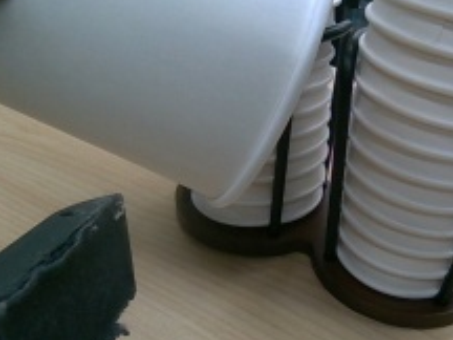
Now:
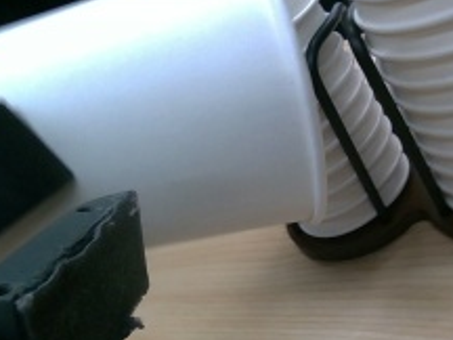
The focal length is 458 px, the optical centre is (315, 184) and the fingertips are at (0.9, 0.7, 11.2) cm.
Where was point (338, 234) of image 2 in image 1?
[222, 221]
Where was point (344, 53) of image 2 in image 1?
[328, 66]
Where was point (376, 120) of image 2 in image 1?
[319, 141]
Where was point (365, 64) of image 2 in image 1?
[341, 86]
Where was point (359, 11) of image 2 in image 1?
[368, 35]
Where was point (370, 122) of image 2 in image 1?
[313, 139]
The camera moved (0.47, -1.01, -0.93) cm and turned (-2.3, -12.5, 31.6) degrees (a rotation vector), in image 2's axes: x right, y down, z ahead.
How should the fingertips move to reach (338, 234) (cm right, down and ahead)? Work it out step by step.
In image 1: (222, 221)
Lens distortion: small
Without the rotation = (222, 221) rotated by (2.3, 12.5, -31.6) degrees = (346, 219)
Disparity in y = 219 - 234 = -15 px
Pixels from centre = 219 - 184 = 35 px
Depth = (focal length · move down - pixels from centre · move ahead) / disparity = (458 · (-1.01) - 35 · (-0.93)) / (-15) = (-462.58 - (-32.55)) / (-15) = -430.03 / (-15) = 28.7 cm
Right of the camera = (x - centre x) · depth / focal length = (338 - 315) · 28.7 / 458 = 1.4 cm
Down from the camera = (y - centre y) · depth / focal length = (234 - 184) · 28.7 / 458 = 3.1 cm
From the fingertips = (right, down, depth) - fingertips = (1.4, 3.1, 28.7) - (0.9, 0.7, 11.2) = (0.5, 2.4, 17.5) cm
Between the fingers? no
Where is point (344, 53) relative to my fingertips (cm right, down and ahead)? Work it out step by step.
In image 1: (328, 66)
Lens distortion: small
Without the rotation = (328, 66) rotated by (2.3, 12.5, -31.6) degrees = (354, 29)
Disparity in y = 29 - 53 = -24 px
Pixels from centre = 29 - 184 = -155 px
Depth = (focal length · move down - pixels from centre · move ahead) / disparity = (458 · (-1.01) - (-155) · (-0.93)) / (-24) = (-462.58 - 144.15) / (-24) = -606.73 / (-24) = 25.3 cm
Right of the camera = (x - centre x) · depth / focal length = (344 - 315) · 25.3 / 458 = 1.6 cm
Down from the camera = (y - centre y) · depth / focal length = (53 - 184) · 25.3 / 458 = -7.2 cm
From the fingertips = (right, down, depth) - fingertips = (1.6, -7.2, 25.3) - (0.9, 0.7, 11.2) = (0.7, -7.9, 14.1) cm
Between the fingers? no
